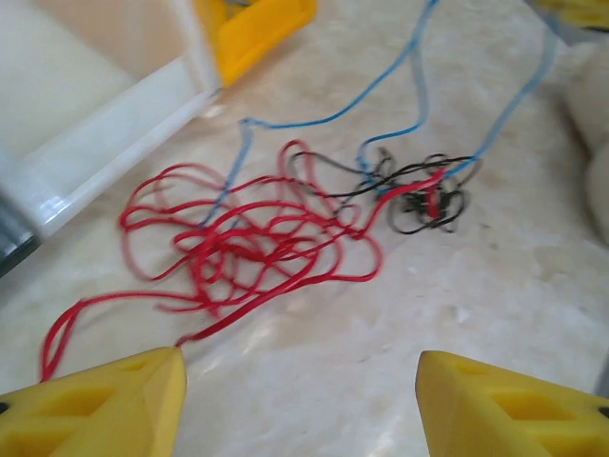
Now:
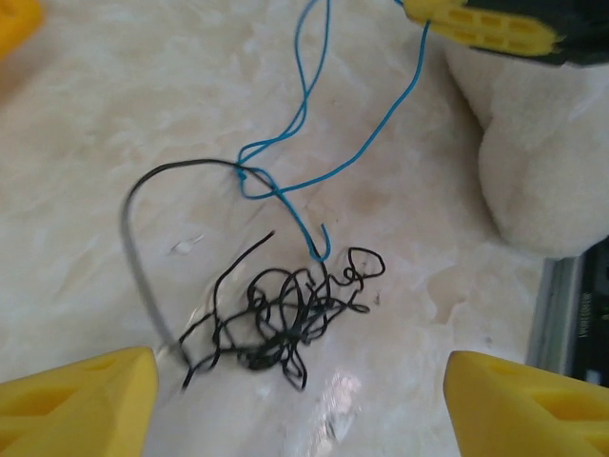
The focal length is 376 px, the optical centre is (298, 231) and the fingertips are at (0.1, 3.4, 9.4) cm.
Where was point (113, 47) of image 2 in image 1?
[336, 44]
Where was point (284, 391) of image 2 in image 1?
[424, 275]
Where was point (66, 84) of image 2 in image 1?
[311, 59]
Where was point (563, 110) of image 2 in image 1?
out of view
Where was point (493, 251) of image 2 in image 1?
[593, 249]
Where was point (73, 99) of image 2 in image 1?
[314, 68]
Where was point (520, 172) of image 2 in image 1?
out of view
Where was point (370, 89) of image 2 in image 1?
[501, 108]
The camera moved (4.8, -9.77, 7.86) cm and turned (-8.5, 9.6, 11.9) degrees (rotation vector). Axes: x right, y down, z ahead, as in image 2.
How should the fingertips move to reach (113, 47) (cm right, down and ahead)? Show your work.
Match in image 1: (336, 44)
Lens distortion: small
Without the rotation = (336, 44) rotated by (8.5, -9.6, -11.9) degrees = (224, -30)
Parallax in x = 224 − 113 = 111 px
Pixels from centre = 224 − 298 = -74 px
Depth = (focal length × move right − pixels from centre × move ahead) ÷ parallax = (376 × 4.8 − (-74) × 7.86) ÷ 111 = (1804.8 − (-581.64)) ÷ 111 = 2386.44 ÷ 111 = 21.5 cm
Right of the camera ≈ -10.8 cm
Down from the camera ≈ -10.8 cm
Offset = (right, down, depth) − fingertips = (-10.8, -10.8, 21.5) − (0.1, 3.4, 9.4) = (-10.9, -14.2, 12.1) cm
Between the fingers? no
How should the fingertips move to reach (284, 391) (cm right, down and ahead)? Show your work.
Match in image 1: (424, 275)
Lens distortion: small
Without the rotation = (424, 275) rotated by (8.5, -9.6, -11.9) degrees = (358, 199)
Parallax in y = 199 − 391 = -192 px
Pixels from centre = 199 − 231 = -32 px
Depth = (focal length × move down − pixels from centre × move ahead) ÷ parallax = (376 × (-9.77) − (-32) × 7.86) ÷ (-192) = (-3673.52 − (-251.52)) ÷ (-192) = -3422 ÷ (-192) = 17.8 cm
Right of the camera = (x − centre x) × depth ÷ focal length = (284 − 298) × 17.8 ÷ 376 = -0.7 cm
Down from the camera = (y − centre y) × depth ÷ focal length = (391 − 231) × 17.8 ÷ 376 = 7.6 cm
Offset = (right, down, depth) − fingertips = (-0.7, 7.6, 17.8) − (0.1, 3.4, 9.4) = (-0.8, 4.2, 8.4) cm
Between the fingers? no
